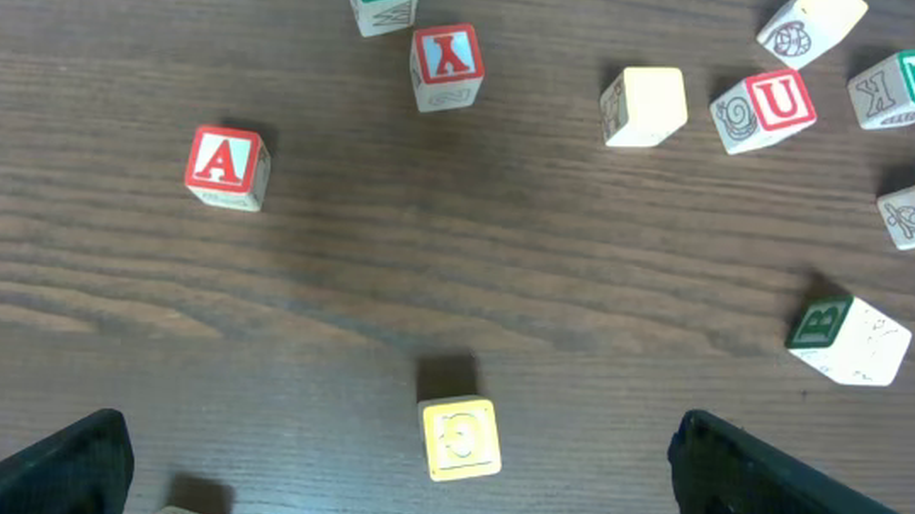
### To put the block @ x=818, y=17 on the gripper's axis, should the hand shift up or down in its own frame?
Up

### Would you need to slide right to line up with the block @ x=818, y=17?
Yes

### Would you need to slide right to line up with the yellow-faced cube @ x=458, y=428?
Yes

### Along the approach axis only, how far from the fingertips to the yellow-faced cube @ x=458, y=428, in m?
0.104 meters

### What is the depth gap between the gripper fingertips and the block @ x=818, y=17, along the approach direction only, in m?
0.234 meters

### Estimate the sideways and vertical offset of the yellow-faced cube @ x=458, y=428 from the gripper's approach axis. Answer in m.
0.026 meters to the right and 0.098 meters down

